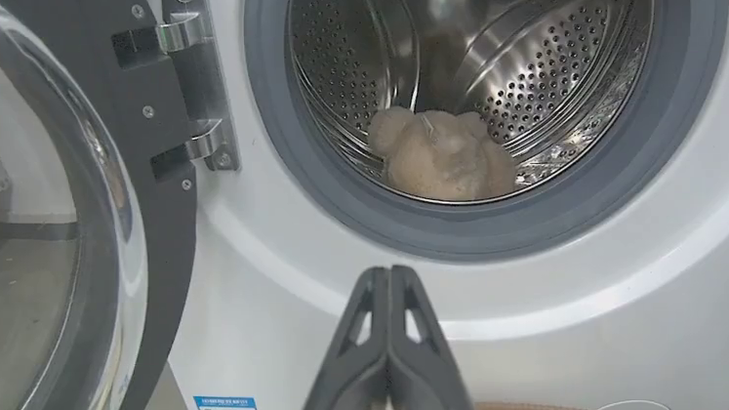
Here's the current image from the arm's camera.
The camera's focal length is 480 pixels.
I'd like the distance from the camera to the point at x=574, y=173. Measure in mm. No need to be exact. 437 mm
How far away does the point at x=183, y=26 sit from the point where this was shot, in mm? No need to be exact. 333 mm
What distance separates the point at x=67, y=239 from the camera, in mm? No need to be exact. 274 mm
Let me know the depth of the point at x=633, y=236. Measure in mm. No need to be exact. 396 mm
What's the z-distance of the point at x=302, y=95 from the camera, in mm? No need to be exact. 399 mm
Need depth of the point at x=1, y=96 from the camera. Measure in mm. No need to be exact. 212 mm
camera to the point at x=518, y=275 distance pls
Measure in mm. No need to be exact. 428 mm
